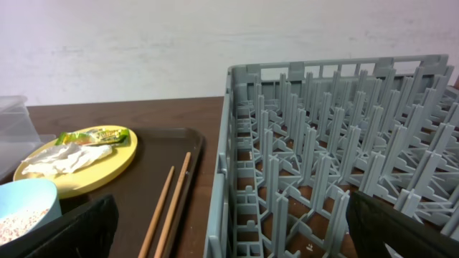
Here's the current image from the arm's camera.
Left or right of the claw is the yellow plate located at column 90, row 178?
Left.

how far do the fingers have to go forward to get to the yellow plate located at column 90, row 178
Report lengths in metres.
Roughly 0.22 m.

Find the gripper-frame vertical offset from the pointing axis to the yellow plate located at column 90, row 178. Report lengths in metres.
Down by 0.15 m.

